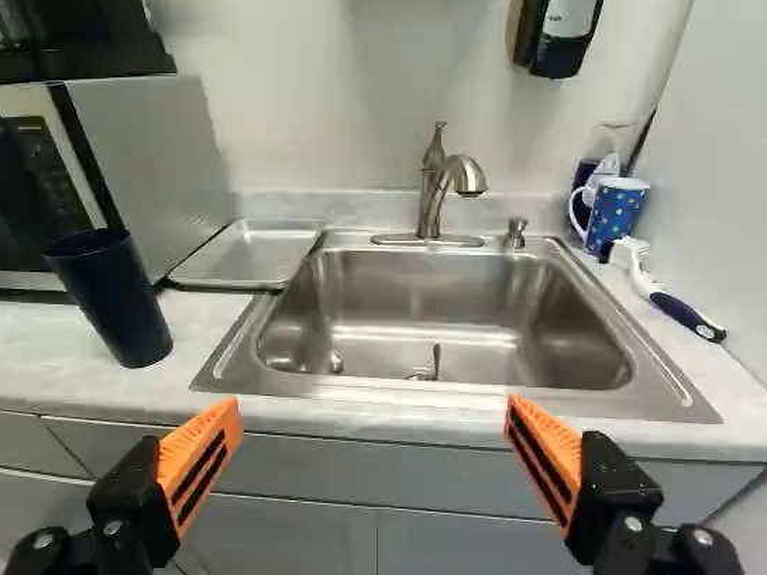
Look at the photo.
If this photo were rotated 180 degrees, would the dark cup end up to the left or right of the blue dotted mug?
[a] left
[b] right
b
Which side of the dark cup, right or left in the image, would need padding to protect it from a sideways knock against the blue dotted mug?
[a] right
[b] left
a
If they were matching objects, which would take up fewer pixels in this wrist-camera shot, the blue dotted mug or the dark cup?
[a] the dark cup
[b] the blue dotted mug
b
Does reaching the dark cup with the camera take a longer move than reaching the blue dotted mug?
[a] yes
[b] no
b
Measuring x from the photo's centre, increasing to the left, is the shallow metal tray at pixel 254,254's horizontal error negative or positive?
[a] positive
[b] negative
a
